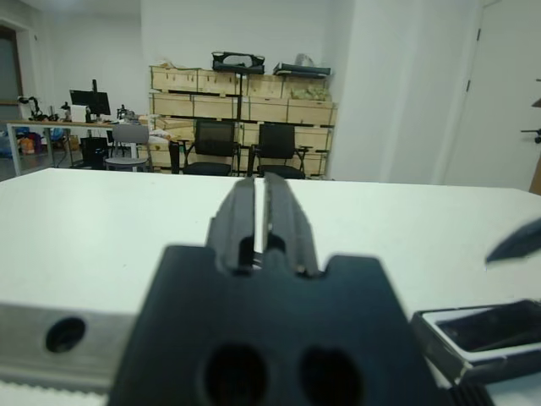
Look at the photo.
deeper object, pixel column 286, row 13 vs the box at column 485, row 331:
Pixel column 286, row 13.
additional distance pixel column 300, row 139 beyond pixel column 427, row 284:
2.69 m.
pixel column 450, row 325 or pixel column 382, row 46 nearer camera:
Pixel column 450, row 325.
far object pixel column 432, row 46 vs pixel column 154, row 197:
Pixel column 432, row 46.
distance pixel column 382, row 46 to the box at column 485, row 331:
3.18 m.
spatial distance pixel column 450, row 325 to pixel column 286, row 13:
3.69 m.
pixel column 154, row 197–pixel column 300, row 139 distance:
2.67 m.
